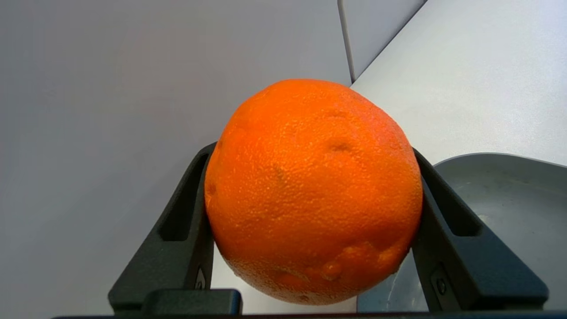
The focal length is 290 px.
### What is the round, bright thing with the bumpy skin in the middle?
It is an orange citrus fruit, such as an orange or a mandarin.

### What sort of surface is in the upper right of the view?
A plain, flat white surface

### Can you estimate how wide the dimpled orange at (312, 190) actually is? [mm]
about 63 millimeters

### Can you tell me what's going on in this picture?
An orange fruit sits between two black gripper fingers, with a grey dish-like object on the right and pale surfaces behind.

